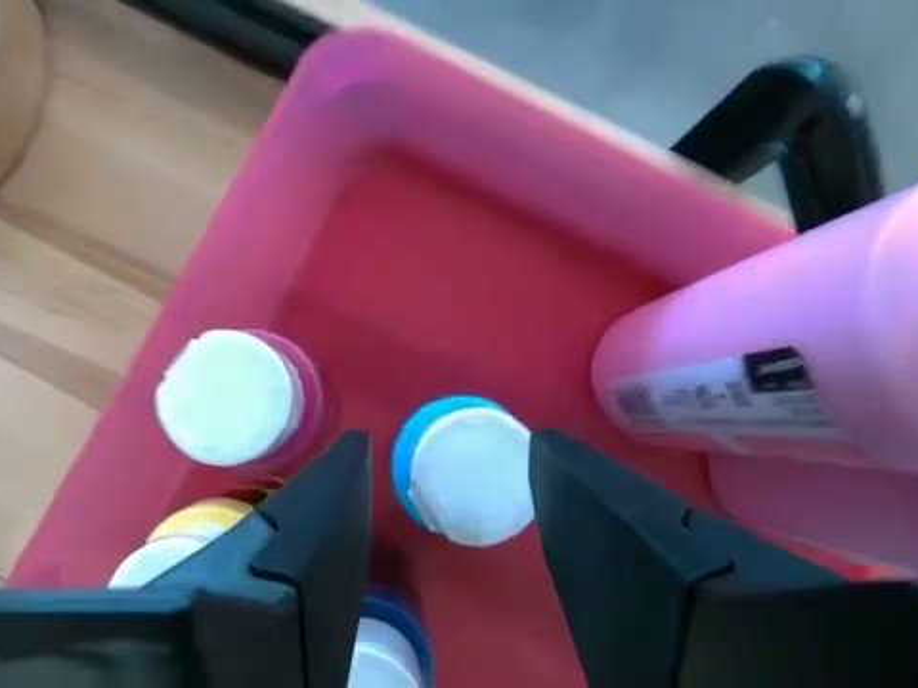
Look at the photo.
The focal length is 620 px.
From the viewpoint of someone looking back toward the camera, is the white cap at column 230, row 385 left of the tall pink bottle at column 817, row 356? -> no
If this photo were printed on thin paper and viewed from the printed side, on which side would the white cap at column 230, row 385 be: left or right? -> left
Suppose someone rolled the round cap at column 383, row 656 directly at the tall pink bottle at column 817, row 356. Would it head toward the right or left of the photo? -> right
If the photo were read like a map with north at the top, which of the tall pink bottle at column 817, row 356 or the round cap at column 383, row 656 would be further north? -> the tall pink bottle
